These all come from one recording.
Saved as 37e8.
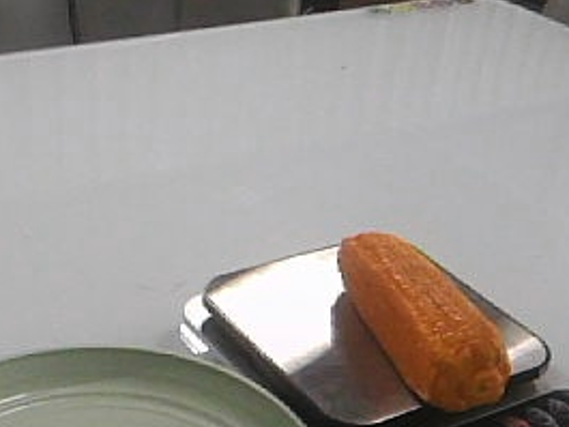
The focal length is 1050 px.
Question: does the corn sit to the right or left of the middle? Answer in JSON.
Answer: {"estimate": "right"}

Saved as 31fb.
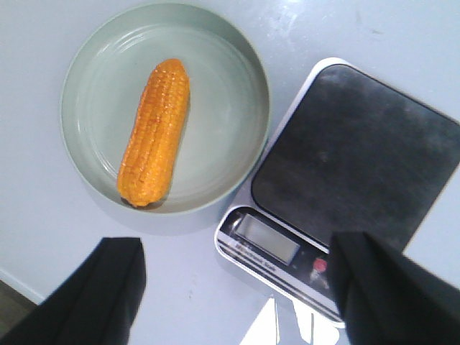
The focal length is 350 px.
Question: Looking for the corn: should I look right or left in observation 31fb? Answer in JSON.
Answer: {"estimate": "left"}

